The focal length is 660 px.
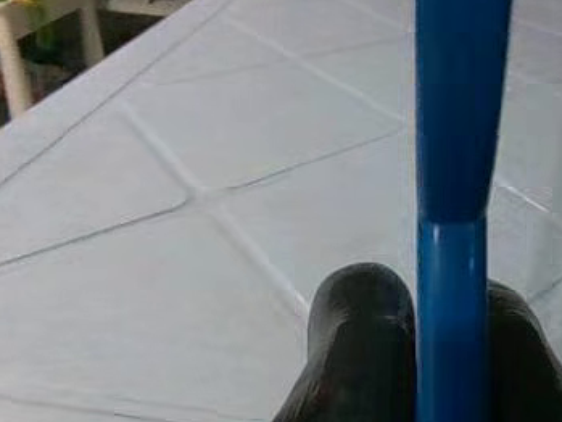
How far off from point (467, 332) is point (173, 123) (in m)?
0.245

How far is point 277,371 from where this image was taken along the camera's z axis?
0.523ft

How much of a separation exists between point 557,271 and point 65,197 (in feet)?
0.543

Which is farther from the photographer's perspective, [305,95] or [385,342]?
[305,95]

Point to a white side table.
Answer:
(12, 68)

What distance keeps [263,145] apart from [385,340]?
20.6 cm

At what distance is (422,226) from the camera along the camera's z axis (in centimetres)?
6.4

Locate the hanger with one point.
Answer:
(467, 103)

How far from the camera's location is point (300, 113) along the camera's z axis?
1.010 ft

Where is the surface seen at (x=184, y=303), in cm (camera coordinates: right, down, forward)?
(-2.6, 2.6, 18.2)

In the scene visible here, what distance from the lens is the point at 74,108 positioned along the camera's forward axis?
297 mm

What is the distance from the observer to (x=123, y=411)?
14.7cm

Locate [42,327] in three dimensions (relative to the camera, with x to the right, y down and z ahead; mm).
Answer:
(-60, 30, 171)

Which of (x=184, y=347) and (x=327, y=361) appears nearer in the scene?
(x=327, y=361)

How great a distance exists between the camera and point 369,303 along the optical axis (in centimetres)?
8.2

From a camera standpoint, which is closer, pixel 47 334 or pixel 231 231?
pixel 47 334

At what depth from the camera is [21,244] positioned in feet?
0.669

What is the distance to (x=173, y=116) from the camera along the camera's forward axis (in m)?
0.296

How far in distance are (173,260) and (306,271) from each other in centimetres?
4.0
